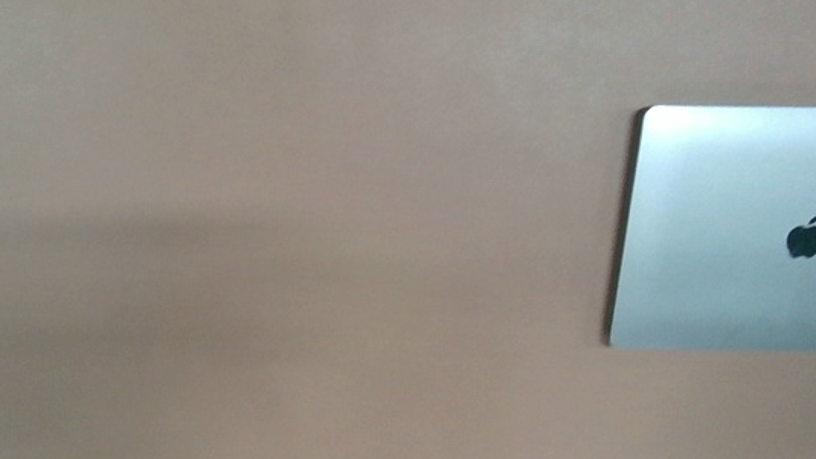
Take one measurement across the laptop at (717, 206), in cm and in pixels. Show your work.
Real size ≈ 21.1 cm
Endpoints: (716, 347), (719, 106)
Apparent size = sqrt((719 - 716)^2 + (347 - 106)^2) = 241 px
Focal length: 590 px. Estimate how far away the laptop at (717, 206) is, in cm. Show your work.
Depth = focal length * real size / apparent size = 590 * 21.1 / 241 = 51.7 cm
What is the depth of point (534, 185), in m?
0.496
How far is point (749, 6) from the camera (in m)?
0.452
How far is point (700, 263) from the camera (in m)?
0.511
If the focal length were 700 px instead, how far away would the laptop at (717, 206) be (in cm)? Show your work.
Depth = focal length * real size / apparent size = 700 * 21.1 / 241 = 61.3 cm
